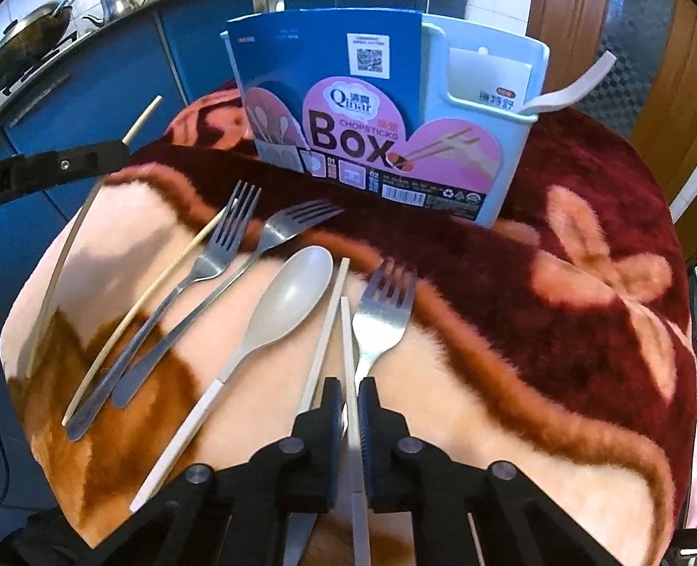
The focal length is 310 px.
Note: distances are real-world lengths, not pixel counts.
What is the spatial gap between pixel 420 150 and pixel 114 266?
21.8 cm

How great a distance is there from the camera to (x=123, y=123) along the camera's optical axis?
18.28 inches

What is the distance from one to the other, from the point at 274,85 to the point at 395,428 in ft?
0.61

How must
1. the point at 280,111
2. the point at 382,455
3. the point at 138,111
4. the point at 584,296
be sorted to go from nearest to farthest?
the point at 382,455 → the point at 584,296 → the point at 280,111 → the point at 138,111

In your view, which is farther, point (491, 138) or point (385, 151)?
point (385, 151)

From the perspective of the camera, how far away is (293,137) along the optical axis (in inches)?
7.07

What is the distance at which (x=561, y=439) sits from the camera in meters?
0.10

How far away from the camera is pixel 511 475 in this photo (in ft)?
0.19

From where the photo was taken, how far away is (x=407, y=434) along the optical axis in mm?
84

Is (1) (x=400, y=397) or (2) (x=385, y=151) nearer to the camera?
(1) (x=400, y=397)

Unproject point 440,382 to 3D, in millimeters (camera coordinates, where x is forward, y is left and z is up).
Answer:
(126, -41, -43)

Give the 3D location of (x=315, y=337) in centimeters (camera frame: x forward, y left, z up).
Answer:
(14.1, 1.5, -2.5)

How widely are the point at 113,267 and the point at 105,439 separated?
0.406 ft

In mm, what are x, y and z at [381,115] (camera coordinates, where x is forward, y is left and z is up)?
(138, -16, 85)

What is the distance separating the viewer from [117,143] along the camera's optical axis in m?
0.12

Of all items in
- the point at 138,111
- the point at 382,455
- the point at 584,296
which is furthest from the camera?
the point at 138,111

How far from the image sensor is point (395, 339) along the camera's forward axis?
135 mm

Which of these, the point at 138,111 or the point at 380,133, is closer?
the point at 380,133

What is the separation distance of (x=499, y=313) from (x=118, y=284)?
0.24 m

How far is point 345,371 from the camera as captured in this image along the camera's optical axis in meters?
0.13

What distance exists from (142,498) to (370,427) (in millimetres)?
120

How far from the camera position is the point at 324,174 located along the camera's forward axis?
0.20 m

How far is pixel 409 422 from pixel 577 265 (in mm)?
171
